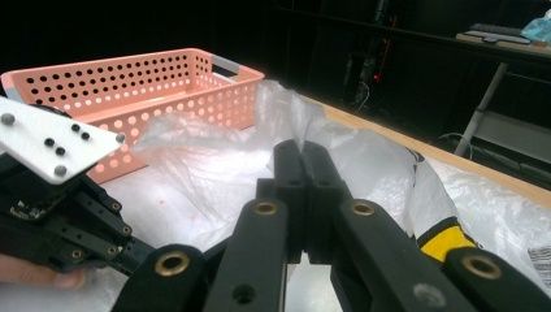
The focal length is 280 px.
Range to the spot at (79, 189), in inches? Around 8.6 in.
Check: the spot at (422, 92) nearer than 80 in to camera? Yes.
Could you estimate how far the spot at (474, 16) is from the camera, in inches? Around 57.9 in.
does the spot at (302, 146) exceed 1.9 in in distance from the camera Yes.
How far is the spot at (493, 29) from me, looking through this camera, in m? Around 1.117 m.
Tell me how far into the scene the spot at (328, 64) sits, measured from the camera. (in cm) Around 156.2 cm.
